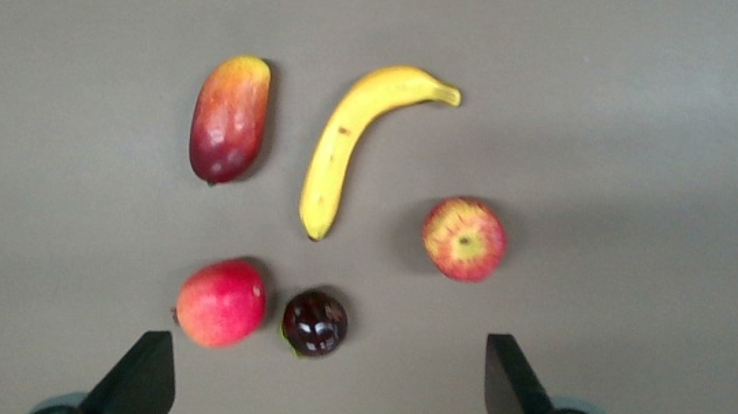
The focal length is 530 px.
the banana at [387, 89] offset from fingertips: 3 centimetres to the right / 10 centimetres up / 32 centimetres forward
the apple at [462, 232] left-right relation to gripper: Right
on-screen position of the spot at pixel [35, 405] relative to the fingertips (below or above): Below
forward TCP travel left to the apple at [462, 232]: 28 centimetres
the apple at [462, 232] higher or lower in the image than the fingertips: Higher
